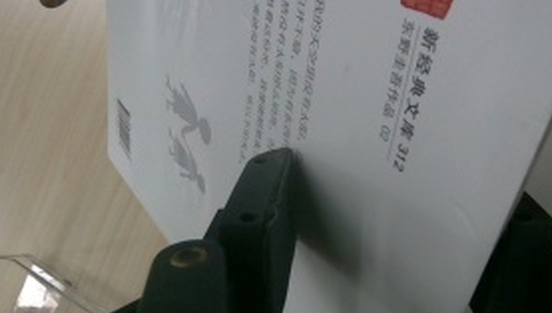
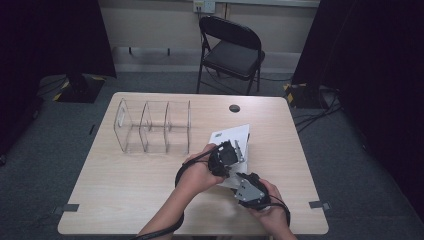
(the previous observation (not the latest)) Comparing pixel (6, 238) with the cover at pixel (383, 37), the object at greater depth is pixel (6, 238).
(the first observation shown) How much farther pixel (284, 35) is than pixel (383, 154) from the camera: 1.0 inches.
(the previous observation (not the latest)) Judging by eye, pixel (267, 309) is 3.0 inches from the camera.
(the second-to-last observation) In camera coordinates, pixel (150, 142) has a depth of 8.9 inches.
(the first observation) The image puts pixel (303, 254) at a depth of 4.7 inches.
